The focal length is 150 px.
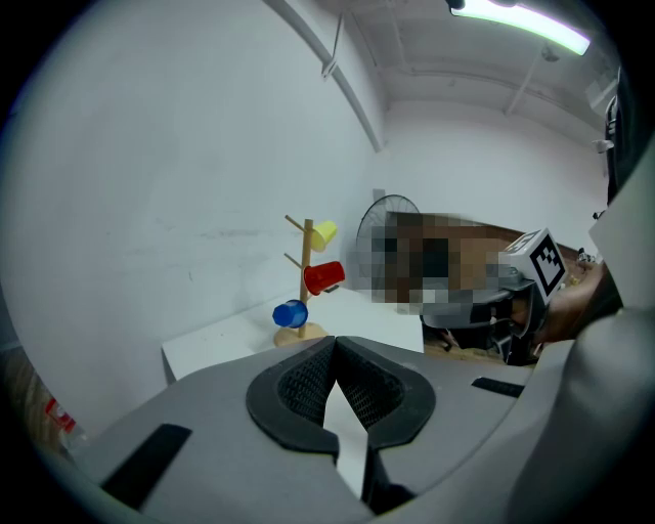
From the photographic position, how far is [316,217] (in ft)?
2.79

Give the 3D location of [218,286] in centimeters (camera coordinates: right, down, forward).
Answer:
(-36.1, 7.5, 42.8)

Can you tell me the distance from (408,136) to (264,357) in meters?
2.48

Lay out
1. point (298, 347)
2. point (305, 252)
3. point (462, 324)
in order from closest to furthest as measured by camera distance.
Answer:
point (298, 347)
point (462, 324)
point (305, 252)

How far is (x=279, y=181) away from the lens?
570 mm

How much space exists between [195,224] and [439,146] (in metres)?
2.42

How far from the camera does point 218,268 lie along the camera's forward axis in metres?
0.42

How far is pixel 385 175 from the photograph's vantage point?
5.608ft

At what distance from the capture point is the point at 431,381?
1.76 inches

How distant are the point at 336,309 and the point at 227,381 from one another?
24.15 inches

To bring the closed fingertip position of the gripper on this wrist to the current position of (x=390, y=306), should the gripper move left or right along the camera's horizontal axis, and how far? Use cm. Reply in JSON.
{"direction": "right", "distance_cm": 28.1}

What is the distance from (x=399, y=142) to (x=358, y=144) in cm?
93.5

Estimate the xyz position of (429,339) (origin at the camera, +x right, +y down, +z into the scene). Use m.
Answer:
(1.176, 0.922, 1.565)

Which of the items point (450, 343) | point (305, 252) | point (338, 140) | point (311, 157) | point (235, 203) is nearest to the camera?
point (305, 252)

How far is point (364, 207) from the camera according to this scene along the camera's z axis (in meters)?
1.57

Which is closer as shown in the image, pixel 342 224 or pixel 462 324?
pixel 462 324

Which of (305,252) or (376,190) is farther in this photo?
(376,190)

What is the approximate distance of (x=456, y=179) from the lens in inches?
55.40

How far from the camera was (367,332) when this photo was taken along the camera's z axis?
50.1 centimetres

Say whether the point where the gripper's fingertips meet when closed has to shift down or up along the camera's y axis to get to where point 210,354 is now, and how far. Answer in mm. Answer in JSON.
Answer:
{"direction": "down", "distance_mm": 179}

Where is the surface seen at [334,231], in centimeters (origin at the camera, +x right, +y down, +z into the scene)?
(0.8, -8.6, 42.2)

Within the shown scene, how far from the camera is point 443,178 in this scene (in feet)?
4.85

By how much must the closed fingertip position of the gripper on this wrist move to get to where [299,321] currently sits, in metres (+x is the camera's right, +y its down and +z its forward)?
(-0.083, 0.087, 0.238)

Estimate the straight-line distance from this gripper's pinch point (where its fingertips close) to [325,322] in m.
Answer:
0.46

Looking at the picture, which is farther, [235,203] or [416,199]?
[416,199]

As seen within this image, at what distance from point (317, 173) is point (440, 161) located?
1.73m

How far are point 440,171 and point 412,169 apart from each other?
341 mm
